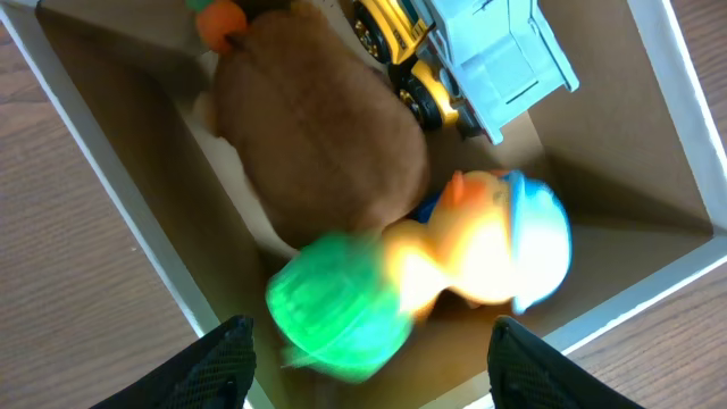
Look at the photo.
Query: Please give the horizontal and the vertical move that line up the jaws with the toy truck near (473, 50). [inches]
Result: 1.7 inches right, then 2.5 inches up
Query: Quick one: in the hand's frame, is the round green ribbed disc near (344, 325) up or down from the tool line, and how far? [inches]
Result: 0.9 inches down
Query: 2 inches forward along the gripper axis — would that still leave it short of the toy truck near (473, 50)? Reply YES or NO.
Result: YES
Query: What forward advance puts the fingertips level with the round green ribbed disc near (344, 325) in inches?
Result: approximately 1.1 inches
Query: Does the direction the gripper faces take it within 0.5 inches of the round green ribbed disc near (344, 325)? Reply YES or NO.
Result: NO
